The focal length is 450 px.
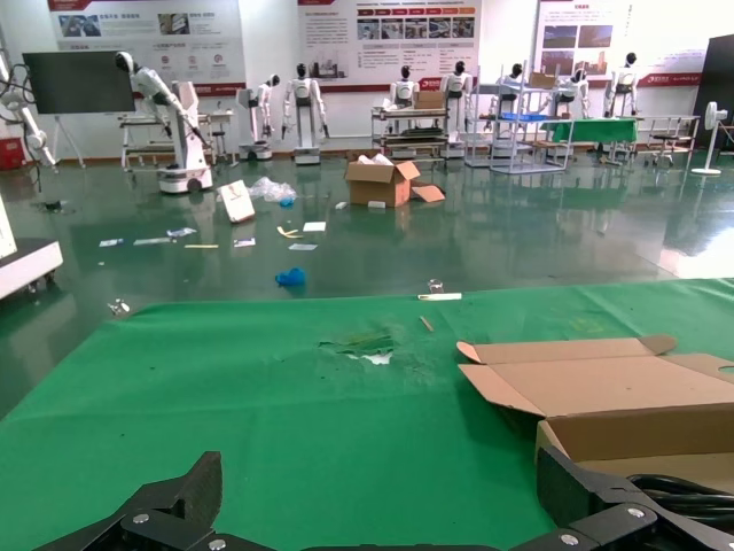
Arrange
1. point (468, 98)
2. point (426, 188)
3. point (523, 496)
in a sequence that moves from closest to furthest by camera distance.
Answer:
point (523, 496) → point (426, 188) → point (468, 98)

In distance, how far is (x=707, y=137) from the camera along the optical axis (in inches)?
217.83

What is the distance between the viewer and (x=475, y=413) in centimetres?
47.4

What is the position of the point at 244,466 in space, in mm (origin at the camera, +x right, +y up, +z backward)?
(-110, -178, -413)

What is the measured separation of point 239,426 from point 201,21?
6.044 m

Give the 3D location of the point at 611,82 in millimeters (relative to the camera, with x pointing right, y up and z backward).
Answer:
(3014, 2322, -5413)

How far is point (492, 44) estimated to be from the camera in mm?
5673

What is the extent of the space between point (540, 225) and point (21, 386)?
3430mm

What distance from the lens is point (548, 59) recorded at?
5.645 meters

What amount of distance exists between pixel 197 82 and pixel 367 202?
2975 mm

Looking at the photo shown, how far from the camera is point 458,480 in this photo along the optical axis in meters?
0.393

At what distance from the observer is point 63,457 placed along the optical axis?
425mm

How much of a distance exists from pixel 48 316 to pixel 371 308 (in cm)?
229.0

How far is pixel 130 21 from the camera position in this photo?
522.1 cm

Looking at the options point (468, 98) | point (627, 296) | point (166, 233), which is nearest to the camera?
point (627, 296)

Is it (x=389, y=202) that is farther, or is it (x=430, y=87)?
(x=430, y=87)

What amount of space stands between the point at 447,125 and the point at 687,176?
9.127 ft

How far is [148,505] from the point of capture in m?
0.120

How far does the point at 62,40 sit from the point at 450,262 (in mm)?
5337

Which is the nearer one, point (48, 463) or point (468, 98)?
point (48, 463)

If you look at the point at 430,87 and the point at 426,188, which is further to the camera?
the point at 430,87

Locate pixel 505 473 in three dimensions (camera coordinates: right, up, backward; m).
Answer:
(0.126, -0.178, -0.397)

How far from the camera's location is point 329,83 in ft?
18.839
